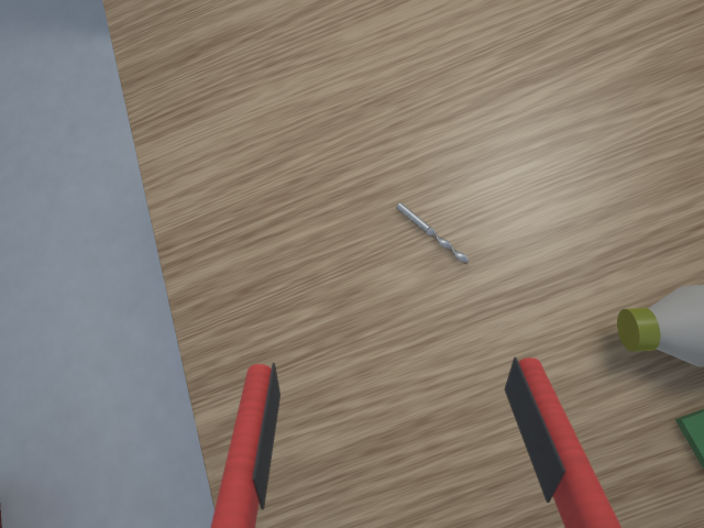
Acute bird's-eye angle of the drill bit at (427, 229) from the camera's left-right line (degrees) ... 45 deg
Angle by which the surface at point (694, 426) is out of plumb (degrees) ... 89 deg
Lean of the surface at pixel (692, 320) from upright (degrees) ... 61 deg
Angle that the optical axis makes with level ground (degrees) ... 72 deg
